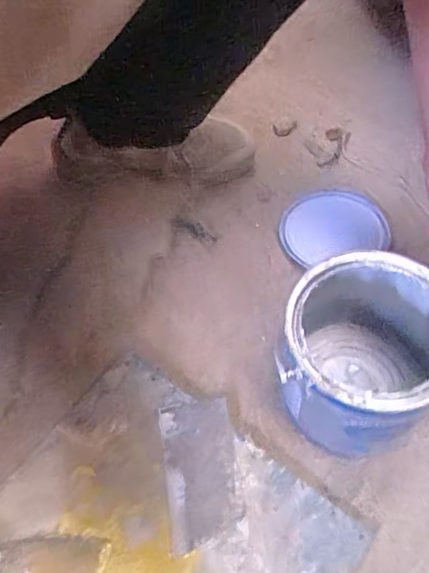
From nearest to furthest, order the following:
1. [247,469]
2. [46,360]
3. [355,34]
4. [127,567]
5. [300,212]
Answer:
[127,567], [247,469], [46,360], [300,212], [355,34]

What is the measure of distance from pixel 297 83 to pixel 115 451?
68.9 cm

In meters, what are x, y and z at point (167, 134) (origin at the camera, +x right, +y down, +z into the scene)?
(-0.056, -0.181, 0.579)

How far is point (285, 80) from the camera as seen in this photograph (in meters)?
0.870

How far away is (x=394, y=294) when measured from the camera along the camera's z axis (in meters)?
0.526

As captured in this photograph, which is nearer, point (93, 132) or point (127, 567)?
point (127, 567)

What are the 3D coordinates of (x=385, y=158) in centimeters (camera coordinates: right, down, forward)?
(27.0, -20.2, 76.2)

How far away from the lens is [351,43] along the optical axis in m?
0.821

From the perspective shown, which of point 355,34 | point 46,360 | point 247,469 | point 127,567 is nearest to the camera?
point 127,567

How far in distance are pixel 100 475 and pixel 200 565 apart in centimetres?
13.3

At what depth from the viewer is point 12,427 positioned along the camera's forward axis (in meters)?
0.536

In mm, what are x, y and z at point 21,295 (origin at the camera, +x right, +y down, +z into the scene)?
(-243, 11, 611)

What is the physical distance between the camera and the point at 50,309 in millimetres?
604

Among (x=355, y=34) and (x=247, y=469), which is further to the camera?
(x=355, y=34)

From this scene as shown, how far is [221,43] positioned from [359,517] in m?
0.488

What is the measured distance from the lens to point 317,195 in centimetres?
72.1

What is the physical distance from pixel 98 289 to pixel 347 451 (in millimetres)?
349

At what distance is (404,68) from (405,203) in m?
0.228

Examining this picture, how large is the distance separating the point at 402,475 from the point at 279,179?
0.444m

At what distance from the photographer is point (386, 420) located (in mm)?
404

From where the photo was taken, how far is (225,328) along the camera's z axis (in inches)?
23.89

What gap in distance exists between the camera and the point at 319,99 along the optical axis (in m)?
0.846

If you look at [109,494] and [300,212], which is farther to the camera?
[300,212]
